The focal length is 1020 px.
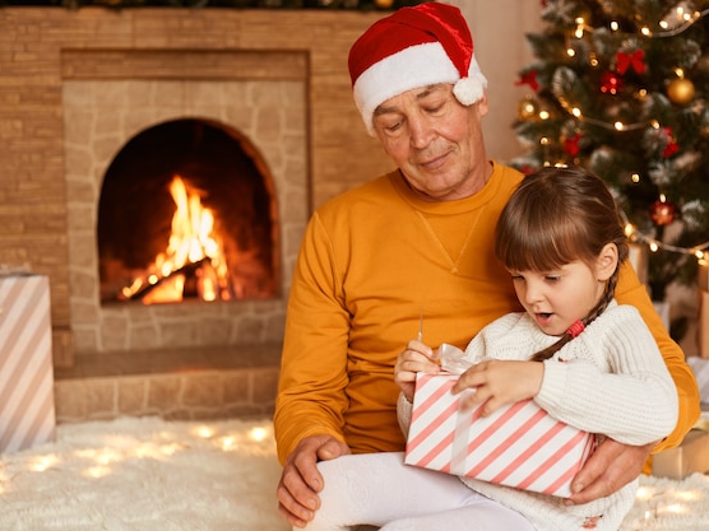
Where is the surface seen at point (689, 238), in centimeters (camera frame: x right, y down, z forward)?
(102, -8, 311)

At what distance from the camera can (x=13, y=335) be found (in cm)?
293

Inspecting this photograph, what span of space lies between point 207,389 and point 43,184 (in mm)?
918

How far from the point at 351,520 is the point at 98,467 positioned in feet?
4.03

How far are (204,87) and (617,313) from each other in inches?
93.7

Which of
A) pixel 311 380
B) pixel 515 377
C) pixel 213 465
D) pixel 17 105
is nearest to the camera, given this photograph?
pixel 515 377

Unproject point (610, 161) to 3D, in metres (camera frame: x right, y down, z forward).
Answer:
(0.77, -0.31, 3.07)

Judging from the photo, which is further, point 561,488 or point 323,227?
point 323,227

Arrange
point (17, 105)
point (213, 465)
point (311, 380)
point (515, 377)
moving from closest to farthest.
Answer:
point (515, 377) < point (311, 380) < point (213, 465) < point (17, 105)

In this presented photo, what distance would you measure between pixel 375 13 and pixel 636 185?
1.19 meters

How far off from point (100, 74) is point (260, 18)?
602 mm

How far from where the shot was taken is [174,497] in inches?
95.8

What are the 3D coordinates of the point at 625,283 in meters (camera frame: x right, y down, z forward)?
(0.50, 0.03, 1.90)

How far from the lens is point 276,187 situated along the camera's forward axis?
3.84m

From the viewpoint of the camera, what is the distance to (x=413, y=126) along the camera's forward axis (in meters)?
1.89

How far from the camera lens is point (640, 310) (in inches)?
74.0

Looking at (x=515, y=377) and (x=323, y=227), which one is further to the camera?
(x=323, y=227)

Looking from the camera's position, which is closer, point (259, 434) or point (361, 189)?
point (361, 189)

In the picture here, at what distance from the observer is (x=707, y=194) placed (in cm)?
305

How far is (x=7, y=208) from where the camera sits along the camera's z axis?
3.52 metres

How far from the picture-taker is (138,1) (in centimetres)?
351

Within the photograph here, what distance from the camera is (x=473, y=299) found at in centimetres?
197

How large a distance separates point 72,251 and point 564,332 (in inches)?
93.4
